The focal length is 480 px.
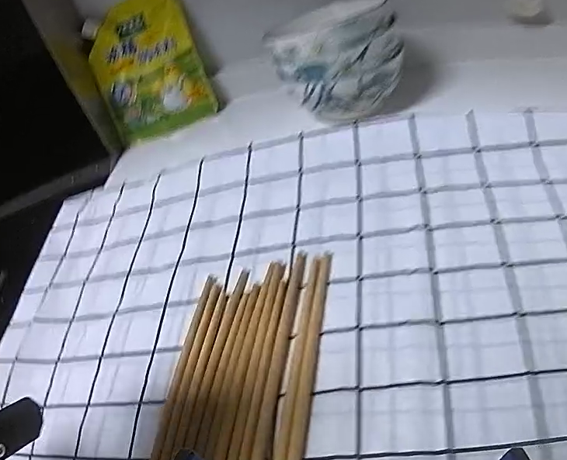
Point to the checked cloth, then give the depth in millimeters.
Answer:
(466,298), 262 millimeters

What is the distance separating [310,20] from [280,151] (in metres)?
0.15

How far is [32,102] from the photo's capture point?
0.49 metres

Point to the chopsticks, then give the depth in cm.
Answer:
(246, 437), 23.7 cm

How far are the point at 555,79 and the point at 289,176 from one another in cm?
29.6

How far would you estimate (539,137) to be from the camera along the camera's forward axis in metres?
0.33

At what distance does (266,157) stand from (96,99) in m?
0.25

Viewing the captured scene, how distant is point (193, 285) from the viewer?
342 mm

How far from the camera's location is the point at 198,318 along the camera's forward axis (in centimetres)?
31.2

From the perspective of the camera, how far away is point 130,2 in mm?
485

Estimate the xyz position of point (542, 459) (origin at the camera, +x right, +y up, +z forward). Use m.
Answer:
(0.122, -0.104, 0.181)

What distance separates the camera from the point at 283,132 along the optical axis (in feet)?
1.53

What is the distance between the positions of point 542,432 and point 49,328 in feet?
1.21

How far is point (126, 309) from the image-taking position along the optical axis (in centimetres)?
34.8

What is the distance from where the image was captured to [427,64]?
496 millimetres

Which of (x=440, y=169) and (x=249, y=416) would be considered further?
(x=440, y=169)

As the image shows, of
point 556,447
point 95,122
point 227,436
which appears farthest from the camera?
point 95,122

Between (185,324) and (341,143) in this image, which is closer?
(185,324)

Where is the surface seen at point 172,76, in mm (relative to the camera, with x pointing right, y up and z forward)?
(-128, 179, 518)
